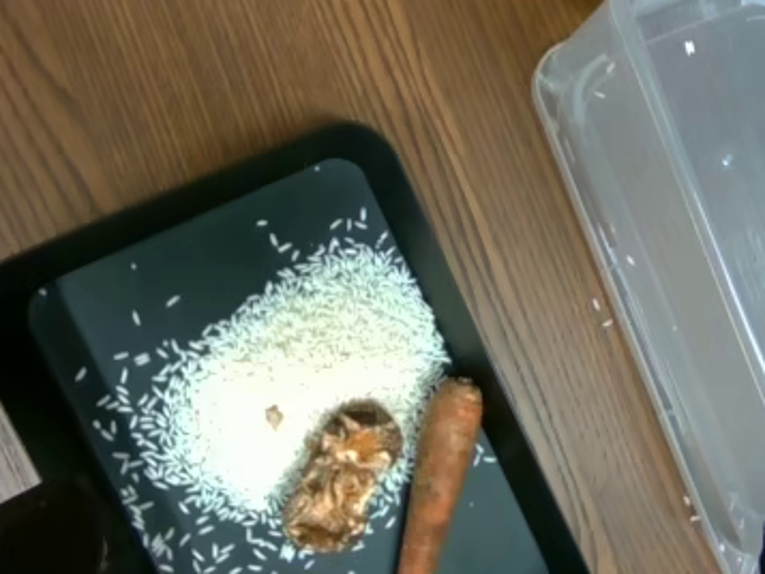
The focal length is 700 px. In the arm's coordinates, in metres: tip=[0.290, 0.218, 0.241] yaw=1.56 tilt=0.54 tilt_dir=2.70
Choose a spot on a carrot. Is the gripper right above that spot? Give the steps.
Carrot: at (455, 405)
Where the gripper would land: (310, 353)
Gap right in the picture ≈ 0.065 m
Gap up in the picture ≈ -0.023 m
Picture right, in the arm's axes = (cos(yaw), sin(yaw)) = (cos(1.56), sin(1.56)) = (0.011, 1.000)
Picture up, in the arm's axes = (-sin(yaw), cos(yaw)) = (-1.000, 0.011)
Move = gap right · picture right + gap up · picture up = 0.065 · (0.011, 1.000) + (-0.023) · (-1.000, 0.011) = (0.024, 0.065) m
Goal = tip + move = (0.290, 0.218) + (0.024, 0.065) = (0.314, 0.283) m
Distance to move = √(0.024² + 0.065²) = 0.069 m
Lined up (within 0.02 m)? 0.069 ≥ 0.02, so no
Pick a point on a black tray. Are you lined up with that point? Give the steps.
Black tray: at (58, 296)
Where the gripper would land: (310, 353)
Gap right in the picture ≈ -0.111 m
Gap up in the picture ≈ 0.027 m
Picture right, in the arm's axes = (cos(yaw), sin(yaw)) = (cos(1.56), sin(1.56)) = (0.011, 1.000)
Picture up, in the arm's axes = (-sin(yaw), cos(yaw)) = (-1.000, 0.011)
Move = gap right · picture right + gap up · picture up = -0.111 · (0.011, 1.000) + 0.027 · (-1.000, 0.011) = (-0.028, -0.111) m
Goal = tip + move = (0.290, 0.218) + (-0.028, -0.111) = (0.262, 0.107) m
Distance to move = √((-0.028)² + (-0.111)²) = 0.114 m
Lined up (within 0.02 m)? 0.114 ≥ 0.02, so no
